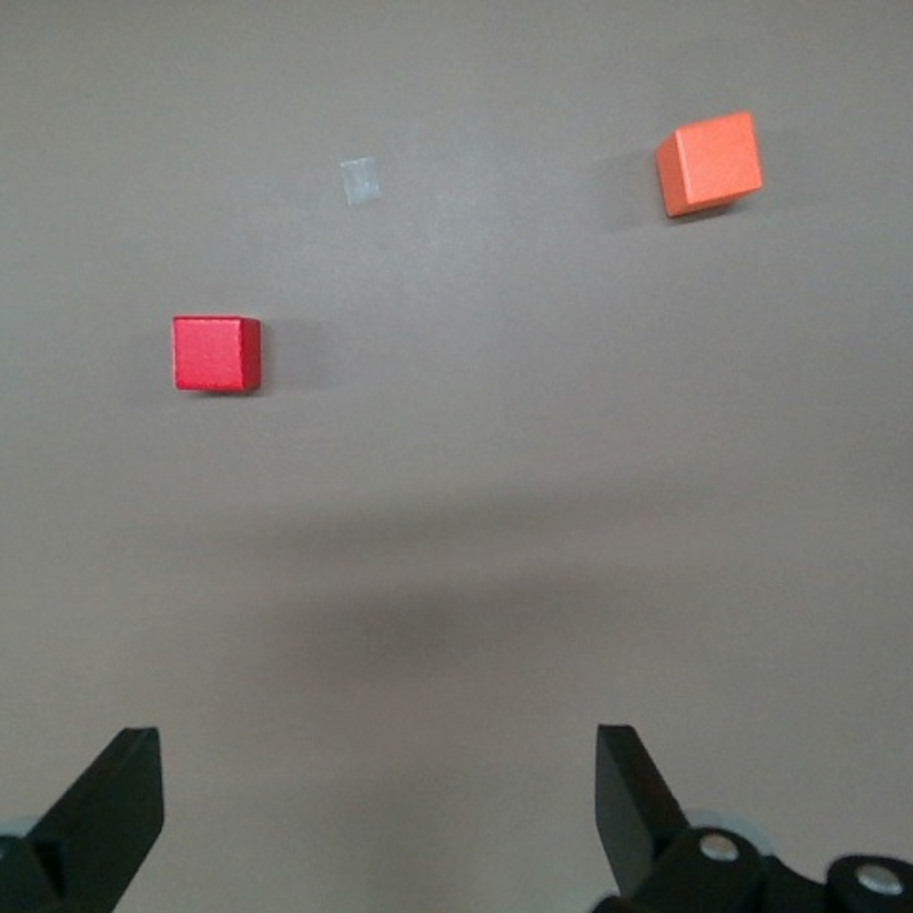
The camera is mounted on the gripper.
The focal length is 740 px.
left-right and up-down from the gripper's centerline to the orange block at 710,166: 19.3 cm right, 22.7 cm up
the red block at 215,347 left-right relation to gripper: left
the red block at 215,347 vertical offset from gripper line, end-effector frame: 11.2 cm up
